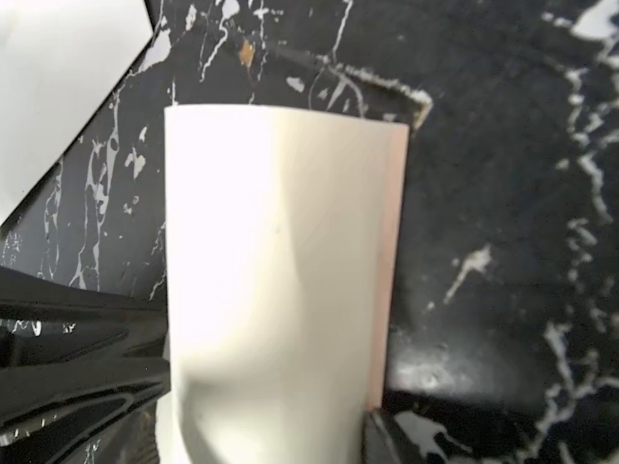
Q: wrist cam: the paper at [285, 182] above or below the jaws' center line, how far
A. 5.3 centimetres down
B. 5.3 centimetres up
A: B
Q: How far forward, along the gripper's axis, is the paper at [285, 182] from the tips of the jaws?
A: 1.0 centimetres
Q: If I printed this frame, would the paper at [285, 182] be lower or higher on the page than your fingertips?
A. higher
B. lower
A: A
